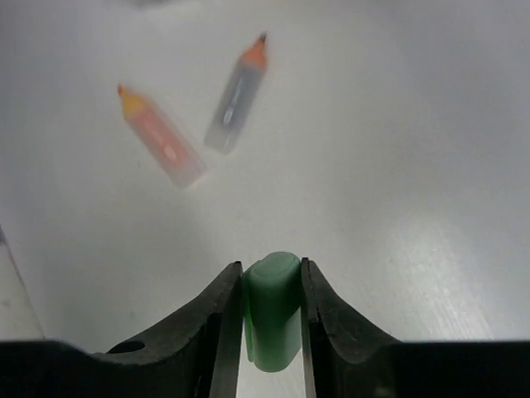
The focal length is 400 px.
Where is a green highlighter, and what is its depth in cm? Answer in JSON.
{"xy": [271, 285], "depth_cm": 12.9}
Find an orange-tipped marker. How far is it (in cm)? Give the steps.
Position in the image: (170, 148)
Opposite edges: (122, 86), (194, 180)
Size in pixels = sqrt((194 - 122)^2 + (180 - 86)^2) = 118 px
True size ≈ 10.2 cm
Distance = focal length * true size / size in pixels = 400 * 10.2 / 118 = 34.6 cm
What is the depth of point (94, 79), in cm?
33.9
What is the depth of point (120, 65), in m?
0.338
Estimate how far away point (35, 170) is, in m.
0.335
